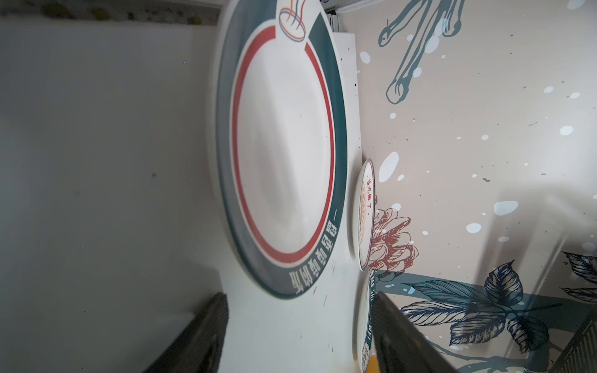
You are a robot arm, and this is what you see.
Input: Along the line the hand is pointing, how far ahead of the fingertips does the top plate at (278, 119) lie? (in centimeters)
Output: 6.6 centimeters
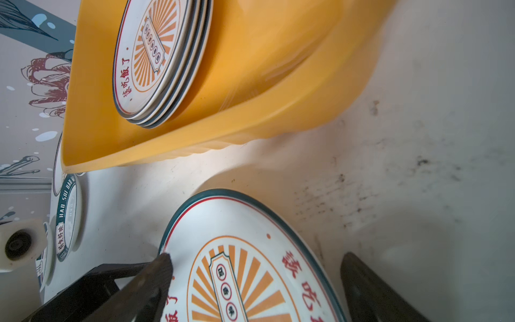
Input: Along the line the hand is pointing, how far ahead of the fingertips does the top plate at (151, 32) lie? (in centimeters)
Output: 19.2 centimeters
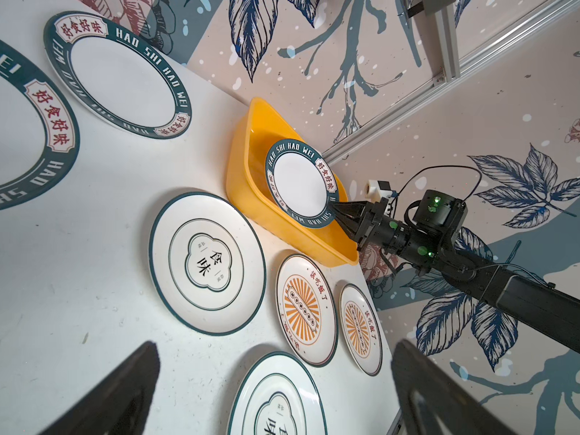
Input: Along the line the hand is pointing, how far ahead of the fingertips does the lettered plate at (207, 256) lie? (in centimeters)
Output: 21.3 centimeters
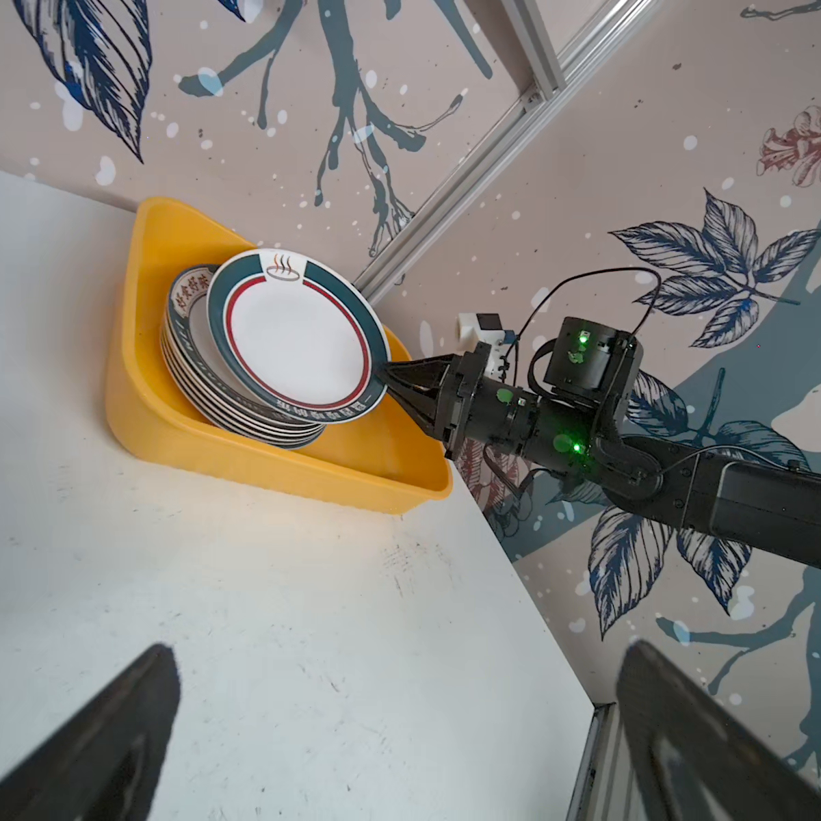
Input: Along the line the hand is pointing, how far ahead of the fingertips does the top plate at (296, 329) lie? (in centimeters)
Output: 34.7 centimeters
